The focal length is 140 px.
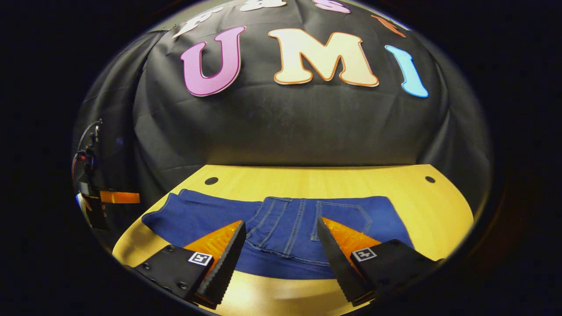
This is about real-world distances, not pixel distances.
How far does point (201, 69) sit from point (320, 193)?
0.657m

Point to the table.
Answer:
[438,211]

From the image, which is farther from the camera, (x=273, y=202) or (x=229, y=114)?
(x=229, y=114)

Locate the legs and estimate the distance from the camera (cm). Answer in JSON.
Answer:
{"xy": [184, 213], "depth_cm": 30.6}

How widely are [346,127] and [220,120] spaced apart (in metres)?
0.460

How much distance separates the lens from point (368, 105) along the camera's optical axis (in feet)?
1.282

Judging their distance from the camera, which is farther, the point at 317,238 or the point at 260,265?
the point at 317,238

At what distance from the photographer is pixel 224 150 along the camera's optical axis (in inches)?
21.88

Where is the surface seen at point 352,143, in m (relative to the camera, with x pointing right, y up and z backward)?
(0.259, 0.075, -0.467)

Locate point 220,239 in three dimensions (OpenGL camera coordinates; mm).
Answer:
(-54, -78, -98)

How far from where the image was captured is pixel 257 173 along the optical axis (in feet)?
1.763

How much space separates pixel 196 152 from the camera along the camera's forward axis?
57.5 cm

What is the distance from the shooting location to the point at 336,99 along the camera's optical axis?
402 mm

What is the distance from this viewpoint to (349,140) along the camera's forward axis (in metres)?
0.464

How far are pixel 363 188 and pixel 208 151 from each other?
0.627m

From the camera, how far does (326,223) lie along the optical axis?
131mm

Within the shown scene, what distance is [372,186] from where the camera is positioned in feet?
1.266

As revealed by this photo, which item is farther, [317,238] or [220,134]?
[220,134]

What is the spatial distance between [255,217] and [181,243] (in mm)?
204
